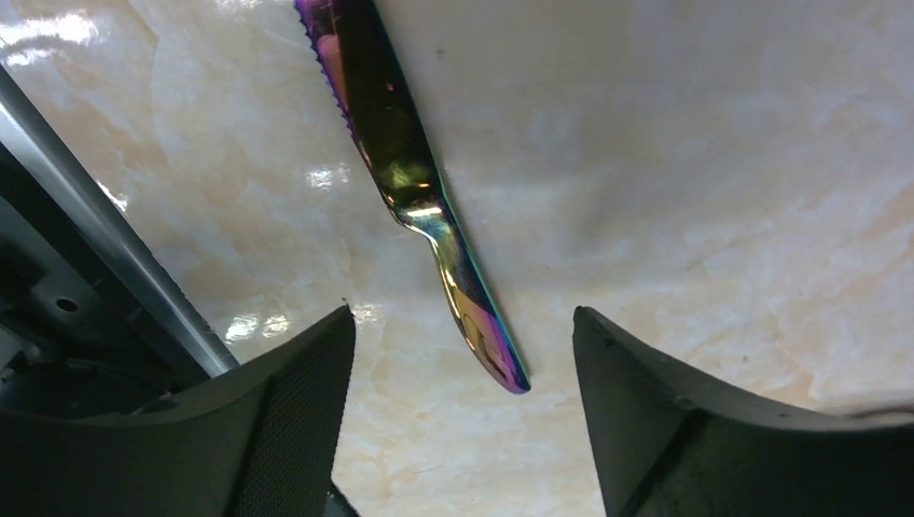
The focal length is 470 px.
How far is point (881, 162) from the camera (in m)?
0.137
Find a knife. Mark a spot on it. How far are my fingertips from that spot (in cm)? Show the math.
Where the fingertips would meet: pixel (464, 319), depth: about 14.9 cm
Knife: pixel (350, 43), depth: about 11.2 cm
Ahead = object depth - fingertip depth = 11.2 - 14.9 = -3.7 cm
Right of the fingertips: about -2.8 cm
Down from the fingertips: about -7.1 cm
Total distance = sqrt(ahead^2 + right^2 + down^2) = sqrt((-3.7)^2 + (-2.8)^2 + (-7.1)^2) = 8.5 cm
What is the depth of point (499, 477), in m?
0.272
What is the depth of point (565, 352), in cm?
19.6
